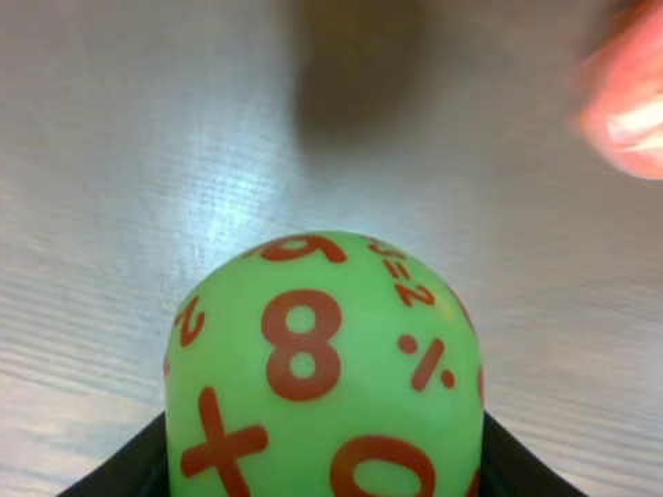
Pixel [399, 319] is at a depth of 62 millimetres.
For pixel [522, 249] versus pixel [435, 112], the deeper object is pixel [522, 249].
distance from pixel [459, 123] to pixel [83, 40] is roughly 127 millimetres
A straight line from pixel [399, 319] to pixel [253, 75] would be 114 millimetres long.
